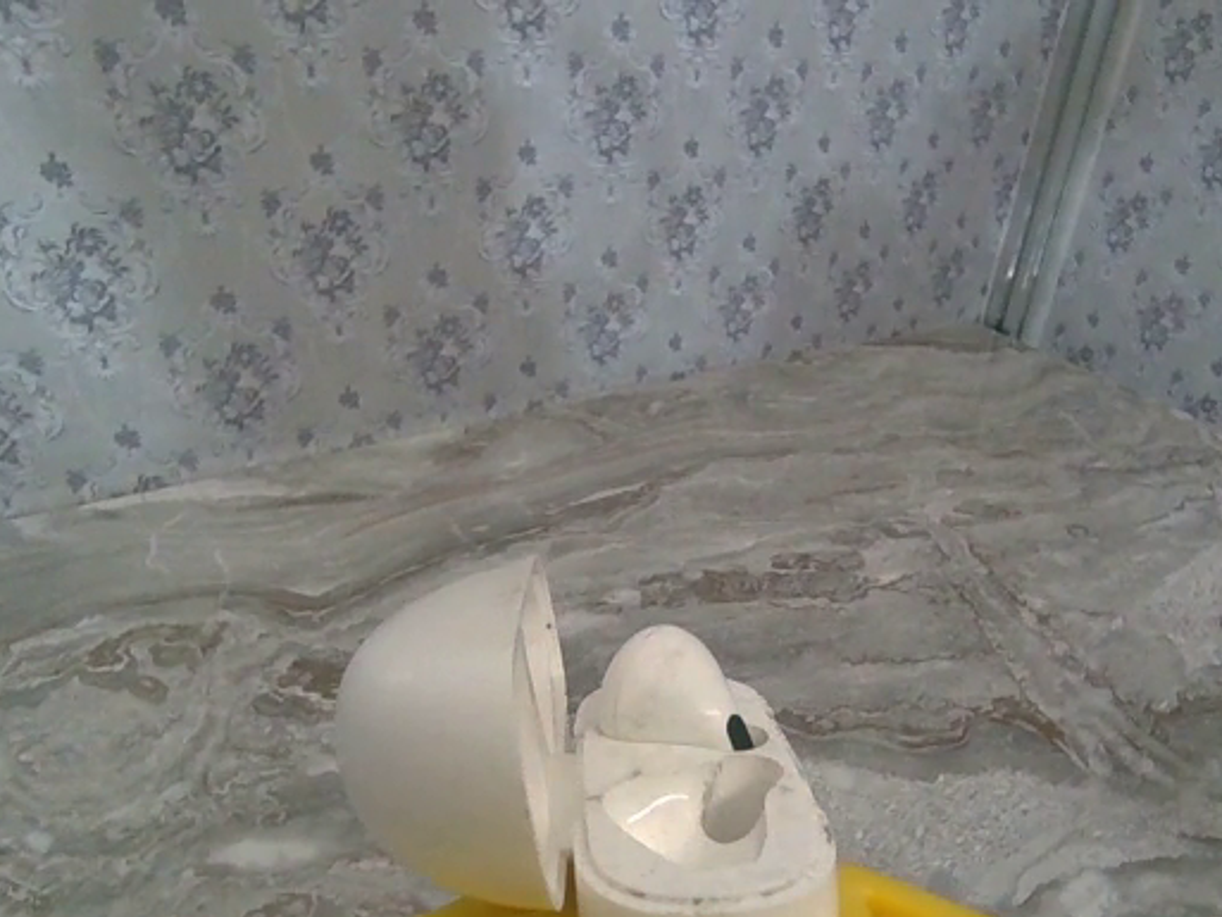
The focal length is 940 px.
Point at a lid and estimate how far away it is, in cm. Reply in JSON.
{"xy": [458, 775], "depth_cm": 6.4}
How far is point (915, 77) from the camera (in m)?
0.68
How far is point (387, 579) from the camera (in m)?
0.43
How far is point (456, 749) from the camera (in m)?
0.06
